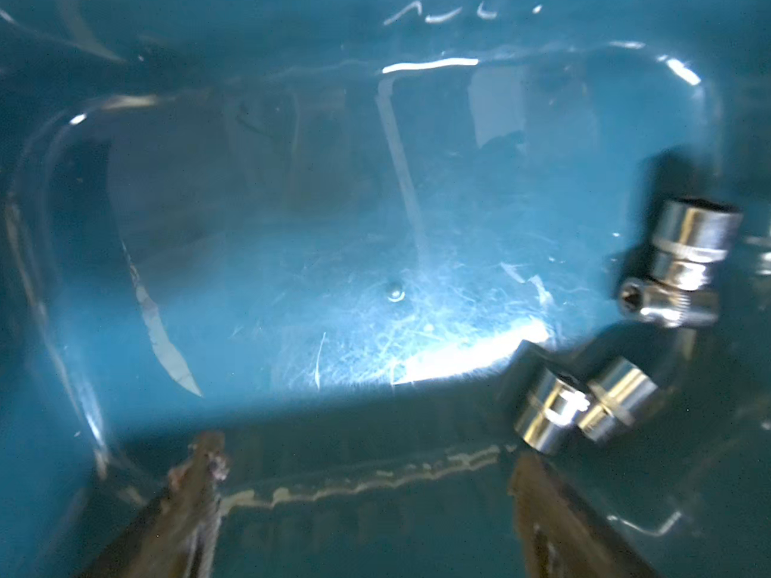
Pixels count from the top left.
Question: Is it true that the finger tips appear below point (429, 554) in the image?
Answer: No.

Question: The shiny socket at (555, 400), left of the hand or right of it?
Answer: The answer is right.

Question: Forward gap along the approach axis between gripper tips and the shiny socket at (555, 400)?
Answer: Around 0.04 m to go.

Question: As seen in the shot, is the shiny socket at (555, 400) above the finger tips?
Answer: Yes.

